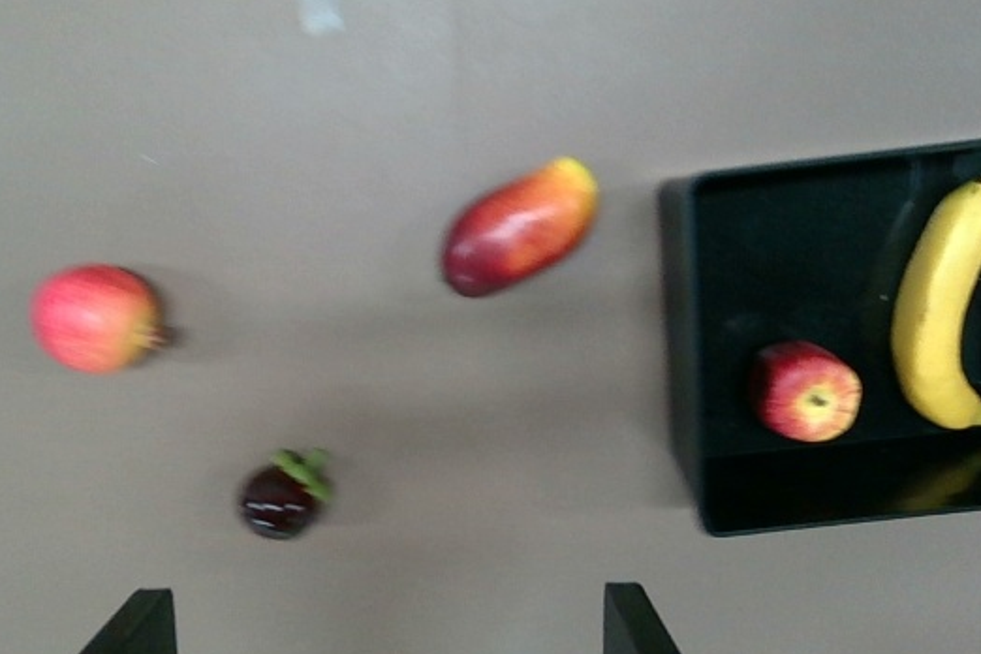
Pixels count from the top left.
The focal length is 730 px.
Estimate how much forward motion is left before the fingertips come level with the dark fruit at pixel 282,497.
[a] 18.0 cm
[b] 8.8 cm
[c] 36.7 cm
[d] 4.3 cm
[c] 36.7 cm
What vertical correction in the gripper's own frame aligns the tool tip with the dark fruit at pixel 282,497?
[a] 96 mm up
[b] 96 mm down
[b] 96 mm down
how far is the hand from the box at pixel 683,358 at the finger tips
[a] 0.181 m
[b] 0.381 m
[b] 0.381 m
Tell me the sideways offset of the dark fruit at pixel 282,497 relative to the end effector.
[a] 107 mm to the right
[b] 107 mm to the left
[b] 107 mm to the left
